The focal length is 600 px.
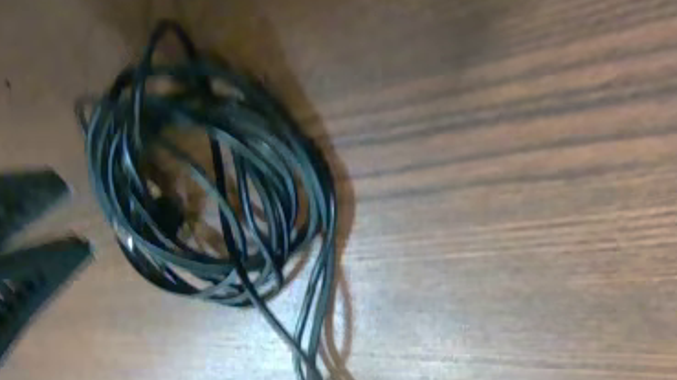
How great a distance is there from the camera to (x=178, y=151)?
0.259 metres

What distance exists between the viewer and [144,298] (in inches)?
13.16

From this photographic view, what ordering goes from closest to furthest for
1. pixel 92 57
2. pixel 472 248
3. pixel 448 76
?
pixel 448 76 → pixel 472 248 → pixel 92 57

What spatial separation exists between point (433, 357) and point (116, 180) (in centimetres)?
15.6

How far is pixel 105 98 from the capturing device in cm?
25.5

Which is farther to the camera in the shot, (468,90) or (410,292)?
(410,292)

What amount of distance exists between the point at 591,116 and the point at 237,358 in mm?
221

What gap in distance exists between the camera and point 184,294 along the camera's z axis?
0.289 meters

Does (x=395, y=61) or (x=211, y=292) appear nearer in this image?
(x=395, y=61)

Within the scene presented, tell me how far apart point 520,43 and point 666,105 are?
4.0 centimetres

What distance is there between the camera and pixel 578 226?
17.0 cm

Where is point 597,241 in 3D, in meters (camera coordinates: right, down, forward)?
(0.076, 0.015, 0.169)

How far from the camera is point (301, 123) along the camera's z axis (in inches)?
8.44

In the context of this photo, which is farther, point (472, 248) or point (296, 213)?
point (296, 213)

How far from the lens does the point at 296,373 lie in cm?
28.2

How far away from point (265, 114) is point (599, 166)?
11.6cm

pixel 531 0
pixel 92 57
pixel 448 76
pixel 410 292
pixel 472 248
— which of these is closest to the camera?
pixel 531 0

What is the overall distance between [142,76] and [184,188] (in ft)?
0.177

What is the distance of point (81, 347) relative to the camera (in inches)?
16.31

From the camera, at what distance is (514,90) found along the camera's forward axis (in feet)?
0.541

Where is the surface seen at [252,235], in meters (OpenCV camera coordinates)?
(-0.035, 0.019, 0.247)

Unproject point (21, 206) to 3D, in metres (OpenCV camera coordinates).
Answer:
(-0.117, 0.007, 0.228)
